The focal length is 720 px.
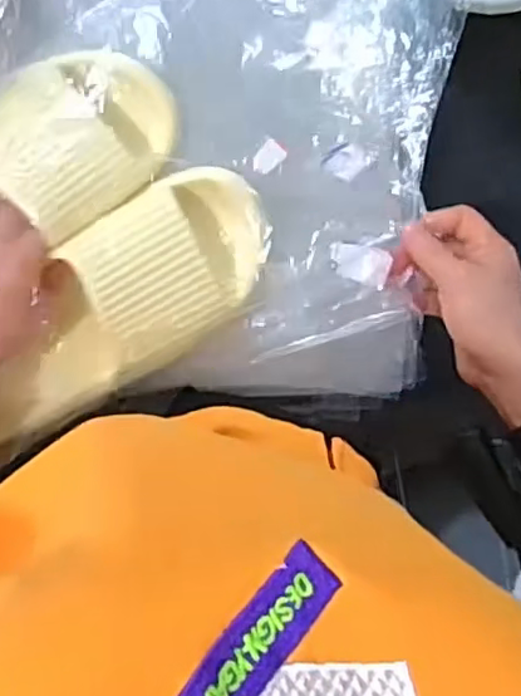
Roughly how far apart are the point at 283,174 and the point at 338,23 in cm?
10.4

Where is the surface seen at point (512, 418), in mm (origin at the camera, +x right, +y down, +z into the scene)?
(140, 37, 431)

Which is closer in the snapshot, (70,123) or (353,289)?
(70,123)

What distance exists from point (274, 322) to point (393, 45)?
20.1cm

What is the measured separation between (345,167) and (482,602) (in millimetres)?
313

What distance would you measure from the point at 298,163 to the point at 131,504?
11.88 inches

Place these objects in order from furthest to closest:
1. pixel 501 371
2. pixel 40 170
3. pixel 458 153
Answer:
pixel 458 153 > pixel 501 371 > pixel 40 170

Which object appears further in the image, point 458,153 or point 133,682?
point 458,153

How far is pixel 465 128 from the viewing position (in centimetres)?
58.3

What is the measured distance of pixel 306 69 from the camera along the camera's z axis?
45.9 centimetres

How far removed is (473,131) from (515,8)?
0.11 meters

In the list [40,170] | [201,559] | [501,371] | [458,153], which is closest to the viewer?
[201,559]

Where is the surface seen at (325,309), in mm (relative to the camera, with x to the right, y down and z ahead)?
(42, -28, 484)

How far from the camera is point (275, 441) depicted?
39.8cm

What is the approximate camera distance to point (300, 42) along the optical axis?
455 millimetres

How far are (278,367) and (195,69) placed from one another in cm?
20.9

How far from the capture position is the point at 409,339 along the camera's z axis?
52.4 centimetres

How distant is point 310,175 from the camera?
479 mm

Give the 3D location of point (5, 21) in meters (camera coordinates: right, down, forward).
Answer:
(-0.160, -0.206, 0.419)

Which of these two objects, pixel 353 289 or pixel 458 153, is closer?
pixel 353 289

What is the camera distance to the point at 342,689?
0.19 m

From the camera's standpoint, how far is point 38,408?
1.493ft

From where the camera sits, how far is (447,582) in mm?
235
